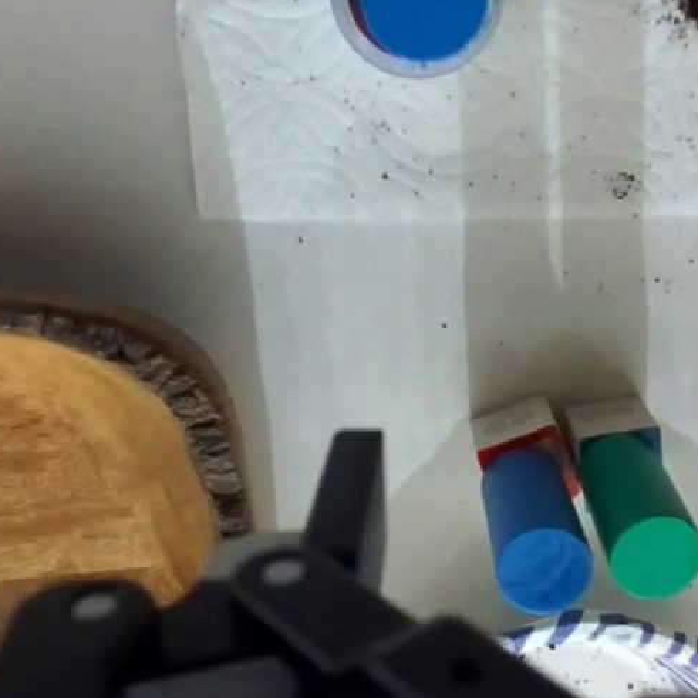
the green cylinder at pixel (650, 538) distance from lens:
31 centimetres
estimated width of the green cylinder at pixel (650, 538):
3 centimetres
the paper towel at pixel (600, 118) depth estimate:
35 centimetres
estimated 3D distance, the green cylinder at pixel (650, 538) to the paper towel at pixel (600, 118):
14 centimetres
